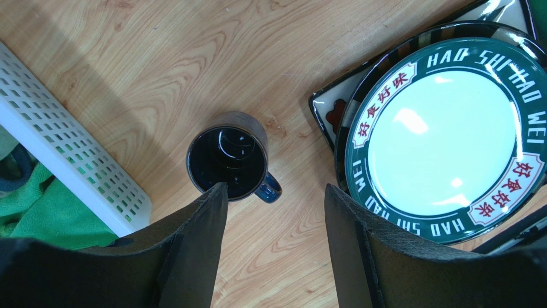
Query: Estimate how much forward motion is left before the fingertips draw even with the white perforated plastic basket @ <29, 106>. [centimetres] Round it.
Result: 8 cm ahead.
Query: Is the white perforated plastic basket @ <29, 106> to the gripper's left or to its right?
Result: Left, judging by the image.
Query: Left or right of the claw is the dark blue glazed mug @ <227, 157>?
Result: left
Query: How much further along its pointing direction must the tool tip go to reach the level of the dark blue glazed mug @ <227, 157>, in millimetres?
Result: Looks like 94 mm.
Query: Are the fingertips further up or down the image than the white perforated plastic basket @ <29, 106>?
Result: The fingertips are further down in the image.
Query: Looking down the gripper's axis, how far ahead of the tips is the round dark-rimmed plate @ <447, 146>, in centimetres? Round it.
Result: Looks like 10 cm.
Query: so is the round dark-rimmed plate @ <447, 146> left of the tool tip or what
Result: No
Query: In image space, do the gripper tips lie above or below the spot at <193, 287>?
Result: In the image, the gripper tips are above the spot at <193, 287>.
